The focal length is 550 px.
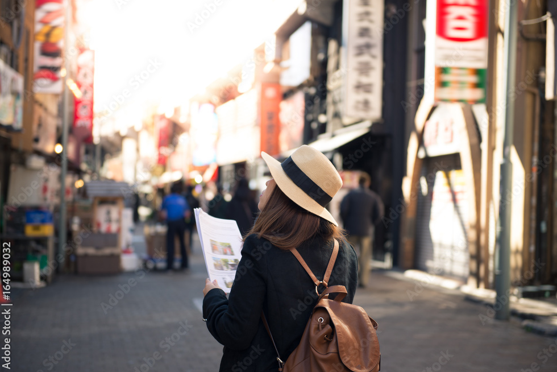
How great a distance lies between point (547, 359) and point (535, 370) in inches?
19.8

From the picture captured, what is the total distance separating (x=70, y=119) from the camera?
27.2 metres

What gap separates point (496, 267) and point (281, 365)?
6.54 m

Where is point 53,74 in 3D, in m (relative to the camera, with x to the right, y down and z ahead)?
(-5.40, -2.66, 13.10)

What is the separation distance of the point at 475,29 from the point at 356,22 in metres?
4.24

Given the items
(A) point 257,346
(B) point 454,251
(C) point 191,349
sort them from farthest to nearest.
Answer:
(B) point 454,251 > (C) point 191,349 > (A) point 257,346

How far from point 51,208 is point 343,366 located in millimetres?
12123

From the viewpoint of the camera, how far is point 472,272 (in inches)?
402

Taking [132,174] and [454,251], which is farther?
[132,174]

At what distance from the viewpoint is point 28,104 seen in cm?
1467

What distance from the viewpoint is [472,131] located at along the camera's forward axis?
412 inches

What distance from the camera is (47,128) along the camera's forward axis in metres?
18.9

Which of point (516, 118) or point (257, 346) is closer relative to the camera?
point (257, 346)

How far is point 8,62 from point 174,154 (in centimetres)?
3201

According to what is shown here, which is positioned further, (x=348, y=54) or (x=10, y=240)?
(x=348, y=54)

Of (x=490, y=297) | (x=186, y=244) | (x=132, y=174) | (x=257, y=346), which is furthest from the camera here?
(x=132, y=174)

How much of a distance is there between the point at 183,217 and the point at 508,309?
24.6 ft

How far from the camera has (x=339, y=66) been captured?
680 inches

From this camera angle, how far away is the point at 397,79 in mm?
13941

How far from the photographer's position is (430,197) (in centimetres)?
1253

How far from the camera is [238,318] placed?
6.67 ft

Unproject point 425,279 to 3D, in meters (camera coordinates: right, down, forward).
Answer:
(3.14, 1.99, 11.68)

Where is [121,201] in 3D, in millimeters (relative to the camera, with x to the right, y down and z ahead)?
(-3694, 367, 12839)
